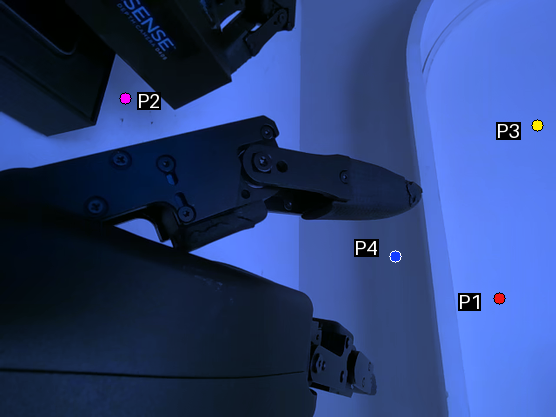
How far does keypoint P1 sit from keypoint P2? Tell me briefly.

Looks like 0.623 metres.

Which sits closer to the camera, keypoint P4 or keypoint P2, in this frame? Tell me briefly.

Going with keypoint P2.

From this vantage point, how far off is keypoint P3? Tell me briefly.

About 0.611 metres from the camera.

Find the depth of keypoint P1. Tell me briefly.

0.573 metres.

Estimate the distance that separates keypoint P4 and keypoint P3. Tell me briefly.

approx 0.350 metres

